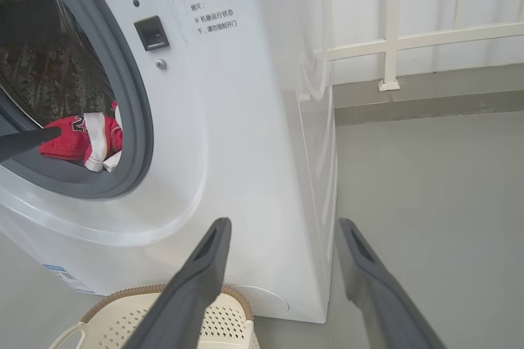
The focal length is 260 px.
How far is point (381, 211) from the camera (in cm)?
58.7
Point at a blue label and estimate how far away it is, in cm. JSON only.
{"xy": [67, 276], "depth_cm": 52.0}
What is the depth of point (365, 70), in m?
0.915
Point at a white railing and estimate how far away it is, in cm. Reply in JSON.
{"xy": [467, 33], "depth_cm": 75.9}
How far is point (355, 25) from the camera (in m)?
0.815
